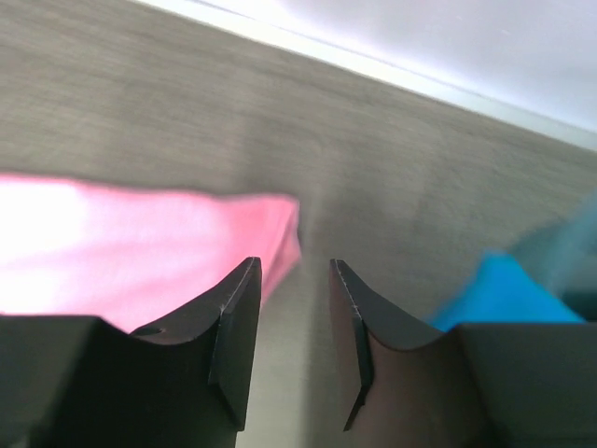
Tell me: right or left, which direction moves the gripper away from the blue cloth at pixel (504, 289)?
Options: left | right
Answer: left
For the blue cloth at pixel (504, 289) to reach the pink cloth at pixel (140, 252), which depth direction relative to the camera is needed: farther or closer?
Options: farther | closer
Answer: farther
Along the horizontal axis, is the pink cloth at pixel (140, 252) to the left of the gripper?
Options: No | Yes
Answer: Yes
